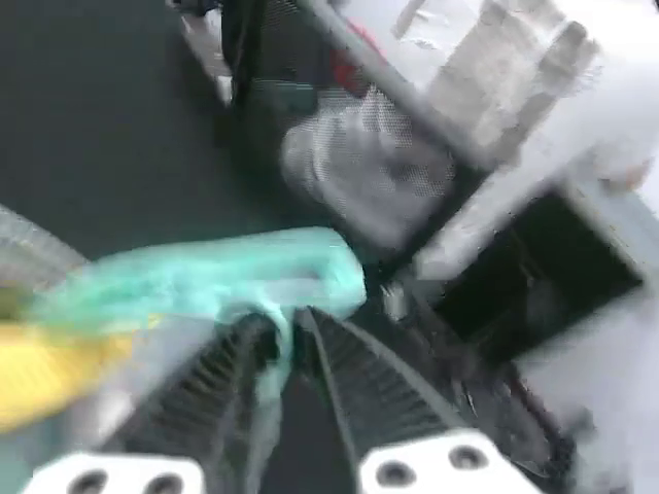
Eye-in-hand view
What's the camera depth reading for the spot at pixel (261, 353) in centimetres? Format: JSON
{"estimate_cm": 11.8}
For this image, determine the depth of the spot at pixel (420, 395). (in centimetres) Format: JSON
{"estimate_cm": 9.5}
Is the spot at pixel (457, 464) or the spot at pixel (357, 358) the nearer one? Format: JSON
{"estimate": "spot at pixel (457, 464)"}
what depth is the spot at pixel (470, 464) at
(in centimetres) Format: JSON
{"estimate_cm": 7.9}
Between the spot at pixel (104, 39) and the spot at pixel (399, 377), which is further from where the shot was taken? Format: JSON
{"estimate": "spot at pixel (104, 39)"}
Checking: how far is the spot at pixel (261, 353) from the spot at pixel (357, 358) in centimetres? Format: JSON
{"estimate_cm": 2.6}
